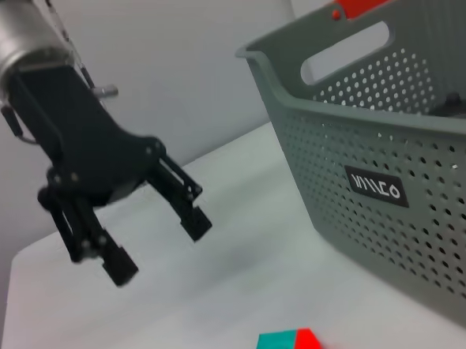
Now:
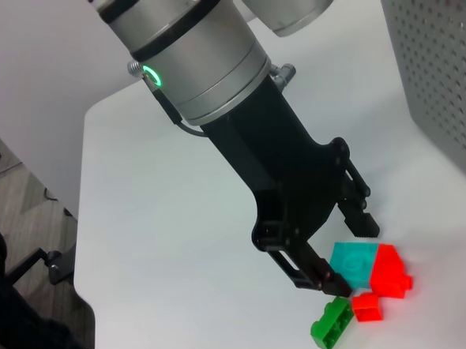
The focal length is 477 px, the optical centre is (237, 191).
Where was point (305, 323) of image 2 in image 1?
out of view
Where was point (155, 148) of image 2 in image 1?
[84, 281]
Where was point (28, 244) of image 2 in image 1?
out of view
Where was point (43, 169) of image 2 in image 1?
out of view
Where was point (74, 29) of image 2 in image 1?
[7, 180]
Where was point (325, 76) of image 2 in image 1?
[242, 206]
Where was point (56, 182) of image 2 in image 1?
out of view
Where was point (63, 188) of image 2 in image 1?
out of view
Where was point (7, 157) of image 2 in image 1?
out of view
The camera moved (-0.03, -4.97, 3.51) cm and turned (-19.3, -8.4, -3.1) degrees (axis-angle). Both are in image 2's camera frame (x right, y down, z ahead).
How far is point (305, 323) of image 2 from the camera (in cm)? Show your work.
Match in image 1: out of view, so can't triangulate
Depth ≈ 31.3 cm
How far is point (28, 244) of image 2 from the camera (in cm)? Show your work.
Match in image 1: out of view, so can't triangulate
Depth ≈ 191.4 cm
